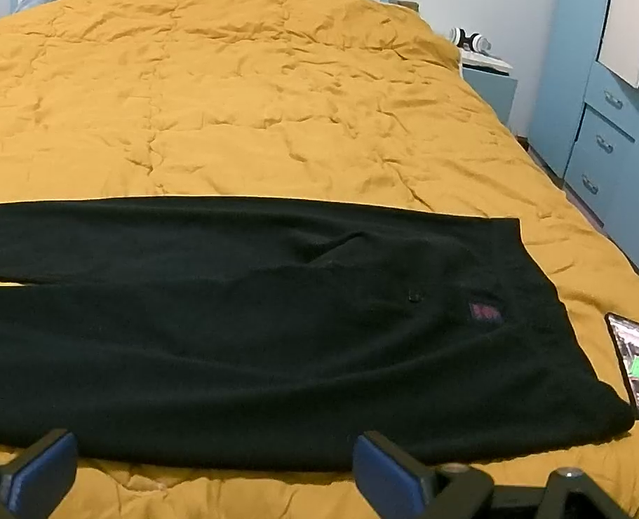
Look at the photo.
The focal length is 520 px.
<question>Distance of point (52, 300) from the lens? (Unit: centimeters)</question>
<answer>38.7 centimeters</answer>
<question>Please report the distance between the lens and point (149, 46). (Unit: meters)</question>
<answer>1.272 meters</answer>
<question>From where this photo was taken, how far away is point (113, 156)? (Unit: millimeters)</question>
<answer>705 millimeters</answer>
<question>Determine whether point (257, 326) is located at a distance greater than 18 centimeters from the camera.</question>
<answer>yes</answer>
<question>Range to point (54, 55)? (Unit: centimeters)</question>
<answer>115.8 centimeters</answer>
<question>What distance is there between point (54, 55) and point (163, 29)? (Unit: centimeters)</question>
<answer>35.4 centimeters</answer>
